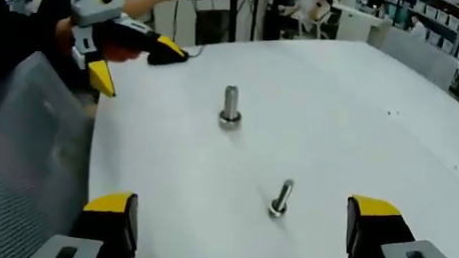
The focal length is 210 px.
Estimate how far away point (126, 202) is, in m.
0.09
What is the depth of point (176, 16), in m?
1.83
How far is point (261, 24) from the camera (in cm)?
227.8
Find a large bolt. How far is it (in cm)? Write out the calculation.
Pixel: (230, 116)
Edges: (230, 85), (230, 129)
Size in pixels = 129 - 85 = 44 px
Actual size ≈ 6.9 cm
Distance = focal length * actual size / size in pixels = 210 * 6.9 / 44 = 32.9 cm
